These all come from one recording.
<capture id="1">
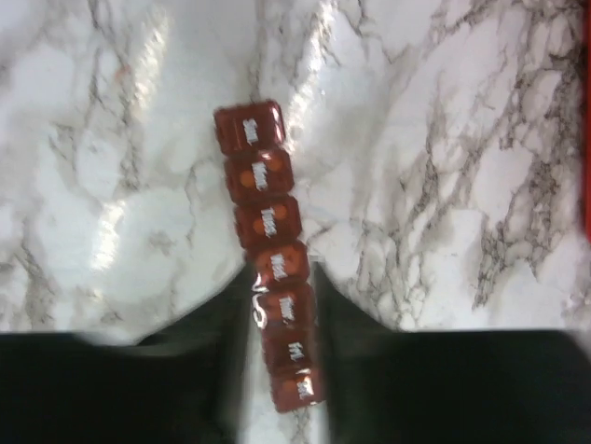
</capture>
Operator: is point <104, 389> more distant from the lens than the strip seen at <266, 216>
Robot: no
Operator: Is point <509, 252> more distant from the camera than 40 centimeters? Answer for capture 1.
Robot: no
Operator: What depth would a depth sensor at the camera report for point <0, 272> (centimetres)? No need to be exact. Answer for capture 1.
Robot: around 23 centimeters
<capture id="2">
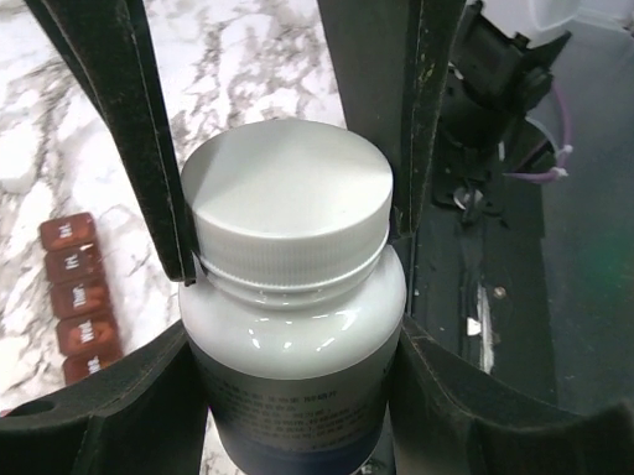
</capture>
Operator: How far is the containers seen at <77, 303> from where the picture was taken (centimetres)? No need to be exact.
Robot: around 35 centimeters
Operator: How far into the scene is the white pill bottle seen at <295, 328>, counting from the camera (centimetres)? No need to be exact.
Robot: around 9 centimeters
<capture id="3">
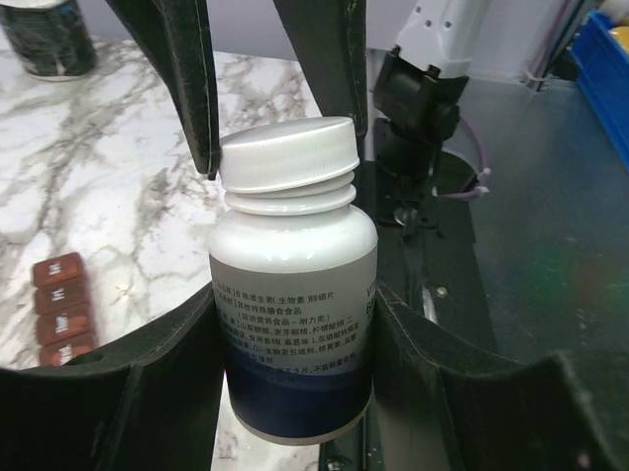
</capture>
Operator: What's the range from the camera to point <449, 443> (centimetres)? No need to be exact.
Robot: around 6 centimeters
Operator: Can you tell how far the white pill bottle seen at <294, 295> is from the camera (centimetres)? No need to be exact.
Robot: around 10 centimeters
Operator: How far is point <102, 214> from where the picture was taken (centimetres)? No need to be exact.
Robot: around 41 centimeters
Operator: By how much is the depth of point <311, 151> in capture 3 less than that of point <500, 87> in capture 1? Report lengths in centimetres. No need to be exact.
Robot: 17 centimeters
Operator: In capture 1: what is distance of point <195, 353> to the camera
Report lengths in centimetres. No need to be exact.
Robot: around 6 centimeters
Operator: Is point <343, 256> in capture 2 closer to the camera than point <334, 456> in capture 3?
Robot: yes
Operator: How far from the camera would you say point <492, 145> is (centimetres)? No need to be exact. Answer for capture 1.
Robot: around 26 centimeters
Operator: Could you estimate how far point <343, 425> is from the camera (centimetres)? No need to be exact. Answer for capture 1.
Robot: around 6 centimeters
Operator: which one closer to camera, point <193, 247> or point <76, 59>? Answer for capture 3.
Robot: point <193, 247>
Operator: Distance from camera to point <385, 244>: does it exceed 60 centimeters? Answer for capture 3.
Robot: no
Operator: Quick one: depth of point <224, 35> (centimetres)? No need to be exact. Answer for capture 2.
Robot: around 55 centimeters
